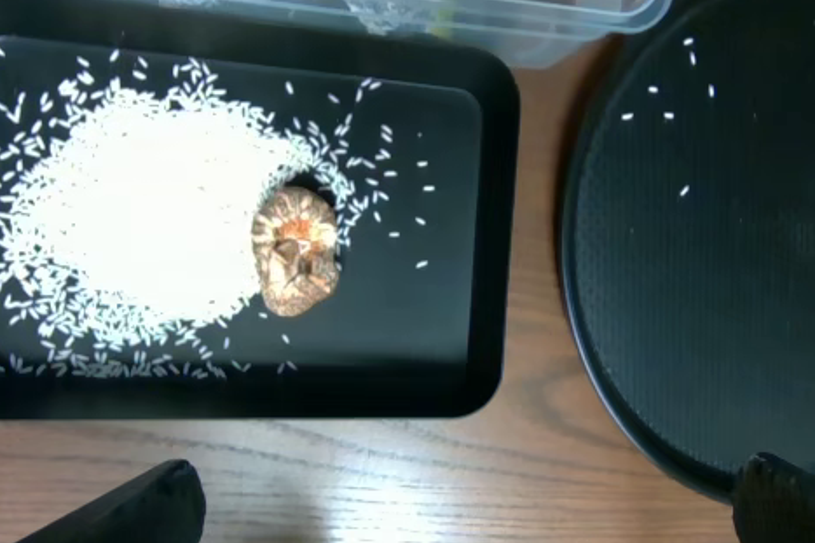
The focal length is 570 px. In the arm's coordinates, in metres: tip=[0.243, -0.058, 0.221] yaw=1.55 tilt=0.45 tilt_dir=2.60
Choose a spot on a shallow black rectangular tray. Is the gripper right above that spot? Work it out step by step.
Shallow black rectangular tray: pixel (398, 346)
Going straight down, the gripper lands at: (374, 318)
Gap right in the image ≈ 0.013 m
Gap up in the image ≈ -0.016 m
Image right, in the arm's axes = (cos(yaw), sin(yaw)) = (cos(1.55), sin(1.55)) = (0.021, 1.000)
Image up, in the arm's axes = (-sin(yaw), cos(yaw)) = (-1.000, 0.021)
Move = gap right × image right + gap up × image up = 0.013 × (0.021, 1.000) + (-0.016) × (-1.000, 0.021) = (0.016, 0.013) m
New position = tip + move = (0.243, -0.058) + (0.016, 0.013) = (0.259, -0.045) m
Distance to move = √(0.016² + 0.013²) = 0.021 m
Lined up (within 0.02 m)? 0.021 ≥ 0.02, so no
